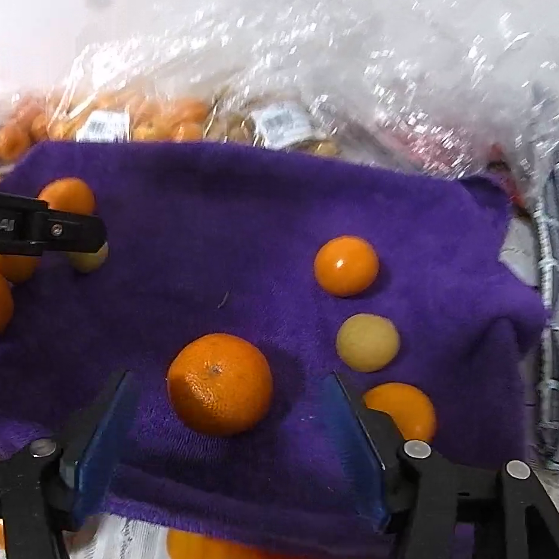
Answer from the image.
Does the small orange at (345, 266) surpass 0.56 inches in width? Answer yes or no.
yes

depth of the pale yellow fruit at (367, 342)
It's roughly 5.9 inches from the lens.

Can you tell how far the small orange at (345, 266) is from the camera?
Its depth is about 6.9 inches.

